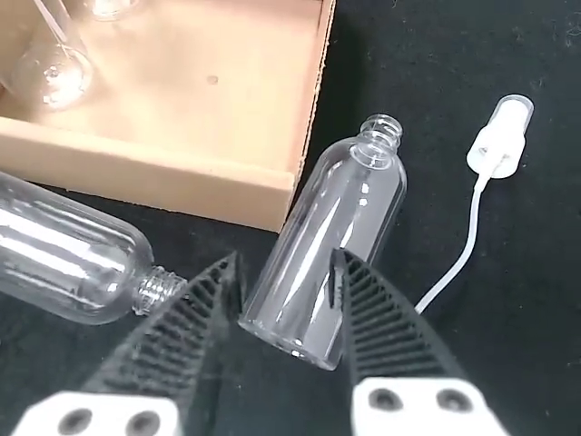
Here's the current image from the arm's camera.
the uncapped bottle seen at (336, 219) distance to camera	16.3 centimetres
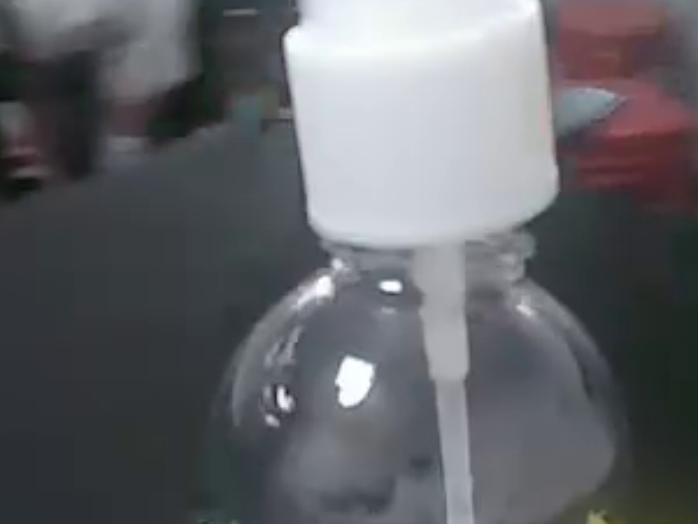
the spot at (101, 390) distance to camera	34.9 centimetres
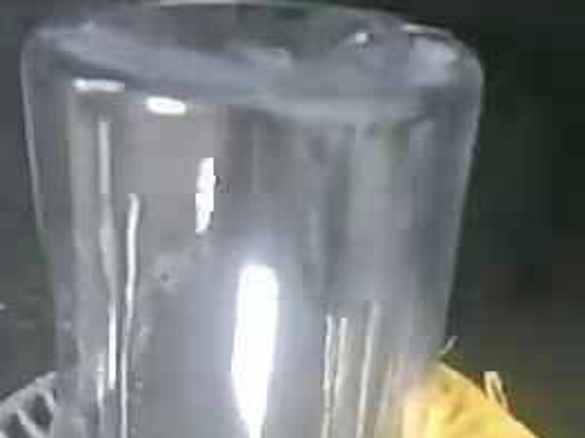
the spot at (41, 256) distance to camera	14.7 centimetres
